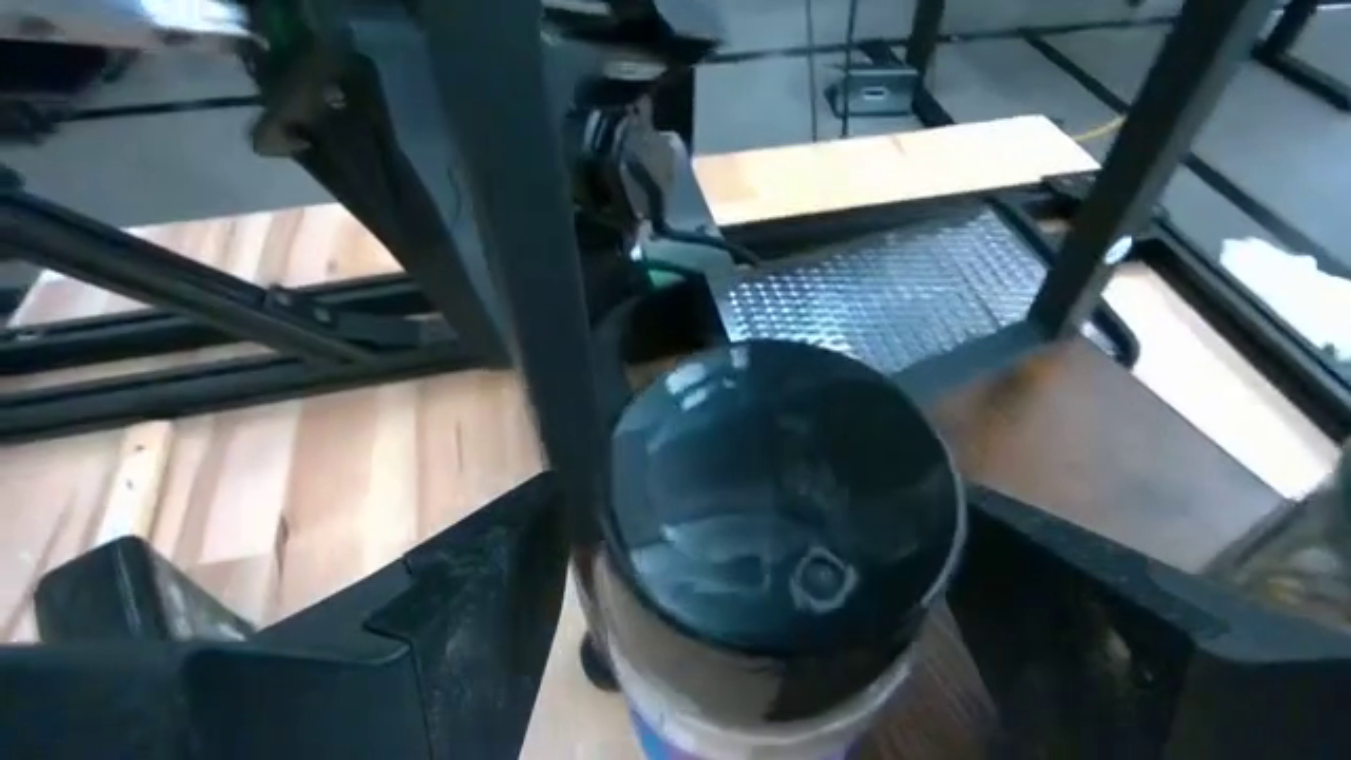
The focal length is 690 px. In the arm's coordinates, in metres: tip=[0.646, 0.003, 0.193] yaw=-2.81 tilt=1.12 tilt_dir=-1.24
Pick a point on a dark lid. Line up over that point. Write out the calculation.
Dark lid: pixel (697, 425)
Spot straight below the gripper: (754, 498)
Gap right in the picture ≈ -0.009 m
Gap up in the picture ≈ -0.005 m (measured in the arm's xy plane; from this camera angle, the point appears above the landing spot)
Picture right, in the arm's axes = (cos(yaw), sin(yaw)) = (cos(-2.81), sin(-2.81)) = (-0.946, -0.326)
Picture up, in the arm's axes = (-sin(yaw), cos(yaw)) = (0.326, -0.946)
Move = gap right × picture right + gap up × picture up = -0.009 × (-0.946, -0.326) + (-0.005) × (0.326, -0.946) = (0.007, 0.008) m
Goal = tip + move = (0.646, 0.003) + (0.007, 0.008) = (0.653, 0.011) m
Distance to move = √(0.007² + 0.008²) = 0.011 m
Lined up before the move (within 0.02 m)? 0.011 < 0.02, so yes
